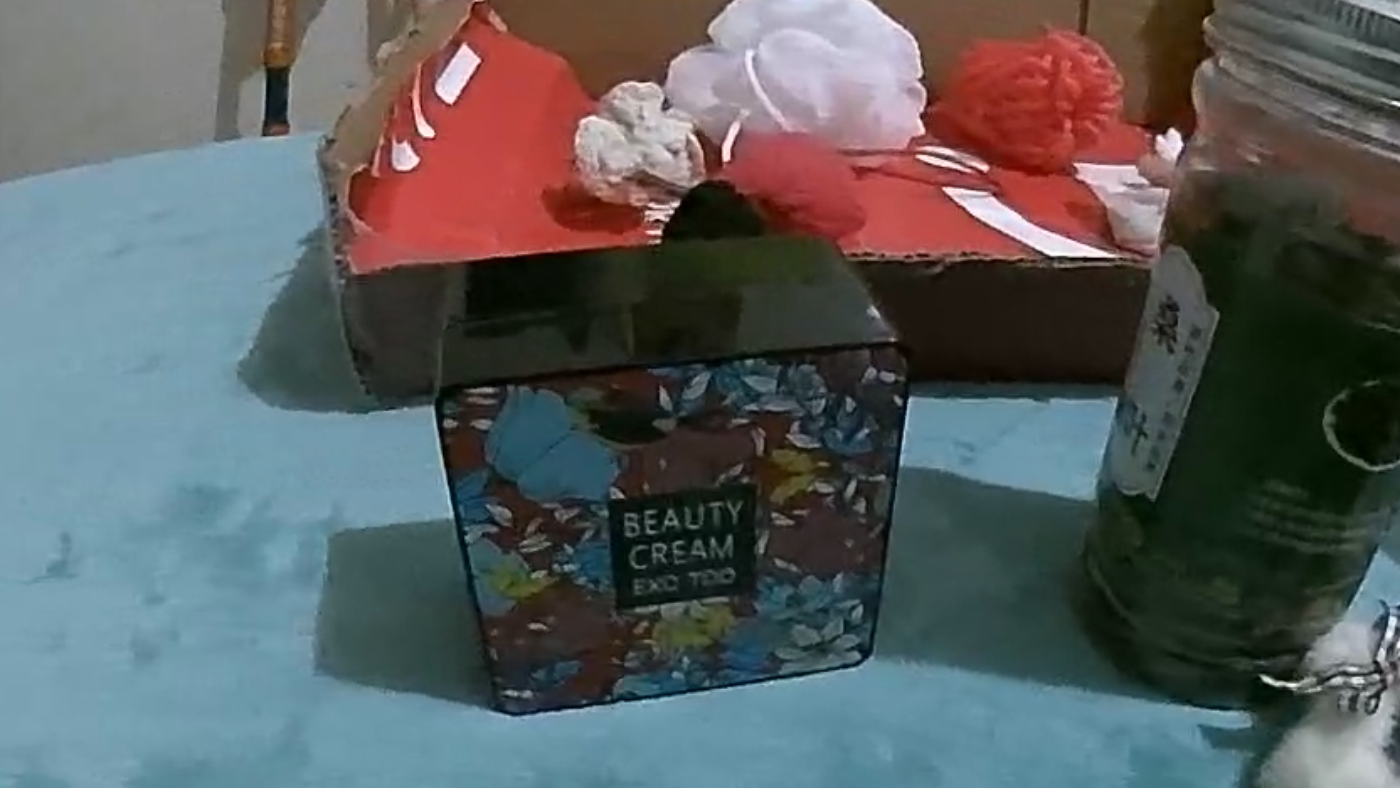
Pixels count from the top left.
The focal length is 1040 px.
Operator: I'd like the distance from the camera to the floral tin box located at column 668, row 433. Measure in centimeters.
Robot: Somewhere near 14.7 cm.
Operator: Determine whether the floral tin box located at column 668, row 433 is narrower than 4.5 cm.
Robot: no
